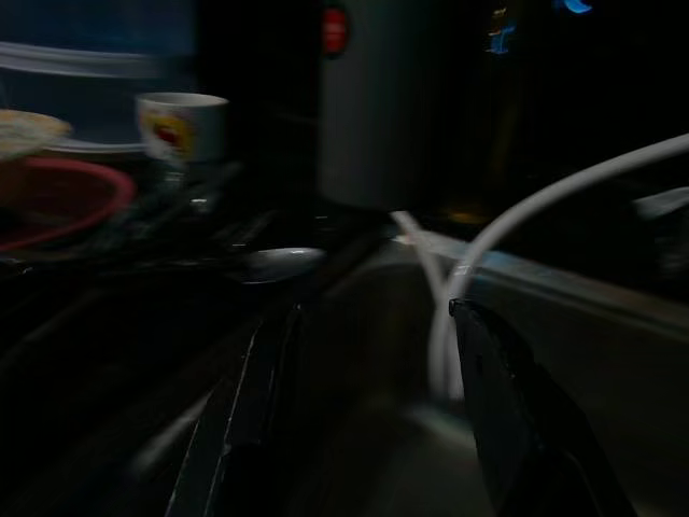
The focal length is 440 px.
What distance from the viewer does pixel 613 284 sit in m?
0.38

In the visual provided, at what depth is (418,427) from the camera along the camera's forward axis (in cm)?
45.6

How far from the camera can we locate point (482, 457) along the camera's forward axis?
0.278ft

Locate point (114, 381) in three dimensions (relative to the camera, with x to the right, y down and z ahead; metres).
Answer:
(-0.113, 0.065, 0.211)

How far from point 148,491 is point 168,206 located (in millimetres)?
223

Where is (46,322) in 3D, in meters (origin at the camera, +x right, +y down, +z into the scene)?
(-0.156, 0.039, 0.226)

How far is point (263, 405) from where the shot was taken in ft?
0.23

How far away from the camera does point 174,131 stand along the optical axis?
1.446ft

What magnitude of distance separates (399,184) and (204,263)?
21.8 centimetres

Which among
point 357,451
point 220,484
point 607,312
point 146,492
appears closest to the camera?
point 220,484

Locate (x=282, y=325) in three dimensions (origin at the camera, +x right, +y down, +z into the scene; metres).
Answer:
(-0.013, 0.016, 0.092)

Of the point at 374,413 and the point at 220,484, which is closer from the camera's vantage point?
the point at 220,484

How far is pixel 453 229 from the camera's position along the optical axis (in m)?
0.43

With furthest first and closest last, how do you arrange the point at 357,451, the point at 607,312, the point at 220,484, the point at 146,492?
the point at 357,451
the point at 607,312
the point at 146,492
the point at 220,484

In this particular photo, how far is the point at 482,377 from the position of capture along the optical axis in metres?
0.09

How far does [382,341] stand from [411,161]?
7.06 inches

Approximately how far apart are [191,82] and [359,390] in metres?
0.43

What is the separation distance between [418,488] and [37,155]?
16.61 inches

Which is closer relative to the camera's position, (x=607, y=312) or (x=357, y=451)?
(x=607, y=312)

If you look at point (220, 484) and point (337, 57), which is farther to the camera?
point (337, 57)

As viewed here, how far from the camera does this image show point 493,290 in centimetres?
40.3

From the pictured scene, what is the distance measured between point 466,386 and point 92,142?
1.781ft

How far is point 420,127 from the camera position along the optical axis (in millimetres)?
413
